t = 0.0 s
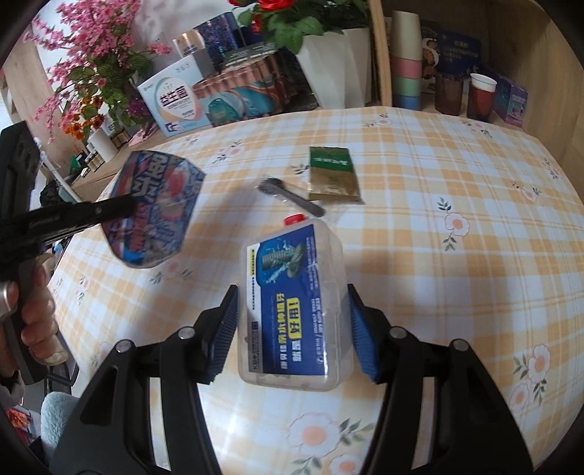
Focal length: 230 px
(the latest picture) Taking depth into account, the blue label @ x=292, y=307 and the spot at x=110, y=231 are 18.0 cm apart.
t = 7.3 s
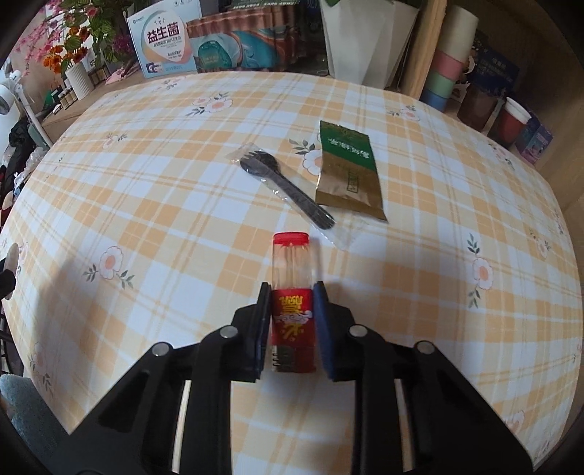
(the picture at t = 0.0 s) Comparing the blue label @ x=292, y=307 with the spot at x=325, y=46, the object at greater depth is the spot at x=325, y=46.
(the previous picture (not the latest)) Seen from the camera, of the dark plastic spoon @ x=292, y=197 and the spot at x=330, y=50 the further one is the spot at x=330, y=50.
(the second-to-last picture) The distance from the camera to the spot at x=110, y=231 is 15.5 cm.
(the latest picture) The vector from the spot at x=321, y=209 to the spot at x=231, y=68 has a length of 37.0 cm.
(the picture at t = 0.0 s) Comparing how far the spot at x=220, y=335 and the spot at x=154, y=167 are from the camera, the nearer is the spot at x=220, y=335.
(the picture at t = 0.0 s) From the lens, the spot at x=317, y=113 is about 39.5 cm away.
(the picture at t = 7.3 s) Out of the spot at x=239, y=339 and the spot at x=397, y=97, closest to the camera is the spot at x=239, y=339.
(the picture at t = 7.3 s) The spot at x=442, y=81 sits 25.5 cm from the camera.
